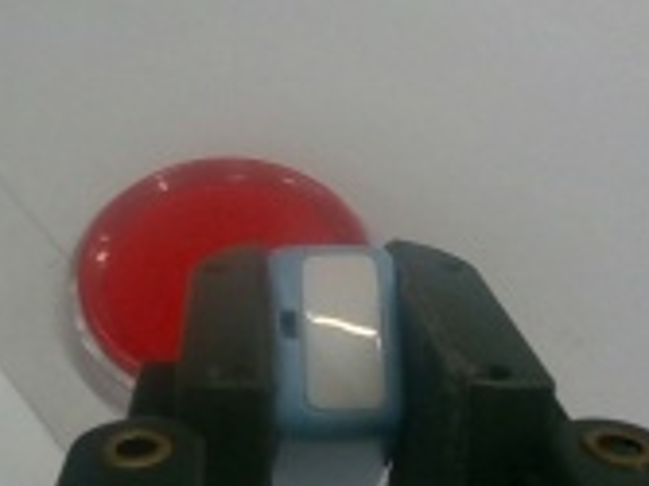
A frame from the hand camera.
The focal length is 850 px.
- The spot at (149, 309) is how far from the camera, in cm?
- Approximately 20.7 cm
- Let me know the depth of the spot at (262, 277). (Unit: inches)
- Approximately 3.7 in
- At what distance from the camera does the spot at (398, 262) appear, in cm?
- Approximately 9.8 cm
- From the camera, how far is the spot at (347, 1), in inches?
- Approximately 12.3 in
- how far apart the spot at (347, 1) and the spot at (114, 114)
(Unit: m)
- Approximately 0.099 m
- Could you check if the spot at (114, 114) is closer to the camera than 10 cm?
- No
